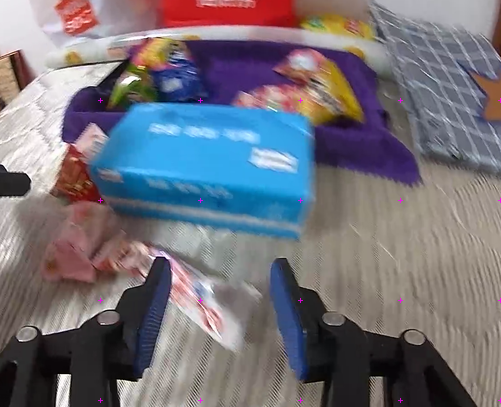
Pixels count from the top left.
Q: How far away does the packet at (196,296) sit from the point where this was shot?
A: 16.7 cm
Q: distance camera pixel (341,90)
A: 24.6 cm
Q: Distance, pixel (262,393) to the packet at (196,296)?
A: 7.5 cm
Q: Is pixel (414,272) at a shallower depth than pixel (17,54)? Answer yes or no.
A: yes
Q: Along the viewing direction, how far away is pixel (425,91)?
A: 26.0 cm
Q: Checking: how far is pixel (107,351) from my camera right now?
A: 6.0 cm
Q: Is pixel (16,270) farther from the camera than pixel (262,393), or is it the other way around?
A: pixel (16,270)
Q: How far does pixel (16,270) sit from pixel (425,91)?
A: 45.6 cm
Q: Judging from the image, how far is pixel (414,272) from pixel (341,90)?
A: 17.5 cm
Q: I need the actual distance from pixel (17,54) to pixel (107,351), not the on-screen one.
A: 96.3 cm
